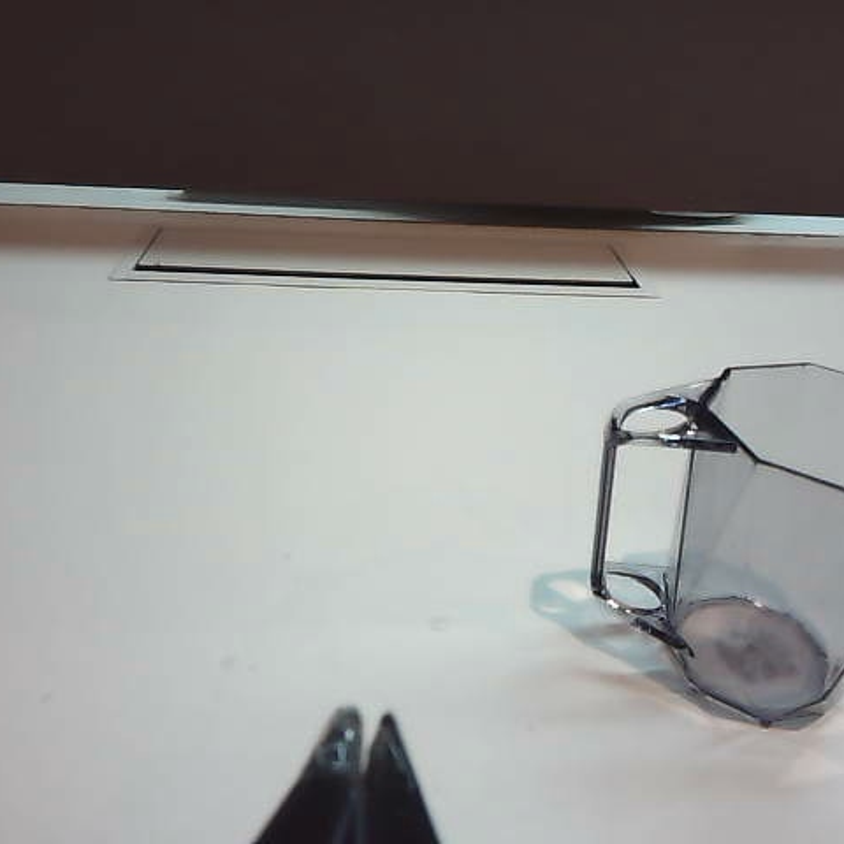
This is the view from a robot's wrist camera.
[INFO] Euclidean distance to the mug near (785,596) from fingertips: 0.186 metres
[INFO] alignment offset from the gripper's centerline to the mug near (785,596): 0.111 metres right; 0.084 metres down
